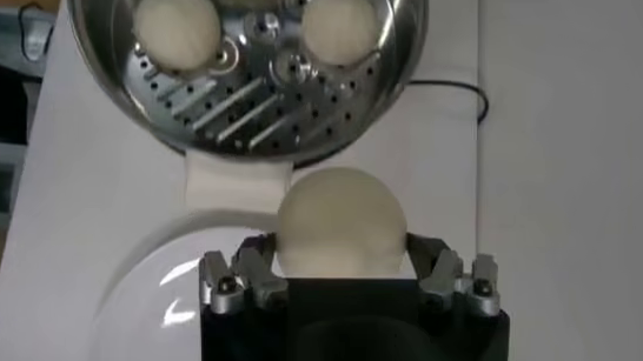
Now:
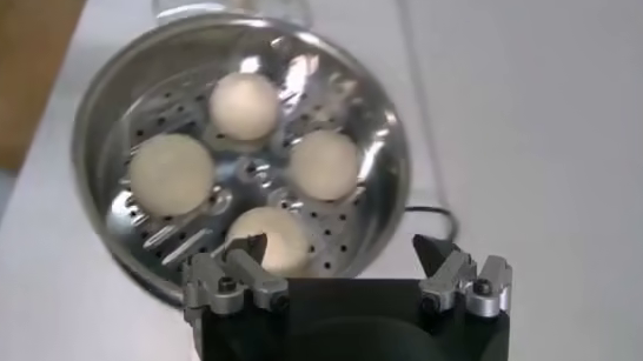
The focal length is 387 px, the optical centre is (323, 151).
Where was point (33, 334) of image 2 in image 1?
[67, 169]
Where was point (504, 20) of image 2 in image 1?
out of view
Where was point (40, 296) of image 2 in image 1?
[69, 139]
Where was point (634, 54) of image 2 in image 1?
out of view
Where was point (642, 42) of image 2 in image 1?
out of view
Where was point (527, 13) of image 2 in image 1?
out of view
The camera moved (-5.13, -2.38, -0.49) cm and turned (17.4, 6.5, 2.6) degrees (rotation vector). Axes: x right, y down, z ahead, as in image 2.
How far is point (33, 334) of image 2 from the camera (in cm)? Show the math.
Same point in image 1: (67, 169)
Lens distortion: small
With the camera's turn undone = (67, 169) rotated by (-17.4, -6.5, -2.6) degrees = (-20, 315)
Disparity in x = -20 - 33 = -53 px
Pixels from centre = -20 - 323 = -343 px
Depth = (focal length · move right - pixels from centre · move ahead) / disparity = (387 · (-5.13) - (-343) · (-0.49)) / (-53) = (-1985.31 - 168.07) / (-53) = -2153.38 / (-53) = 40.6 cm
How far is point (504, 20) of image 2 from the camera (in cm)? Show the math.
Same point in image 1: out of view, so can't triangulate
Depth by eye ≈ 64.3 cm
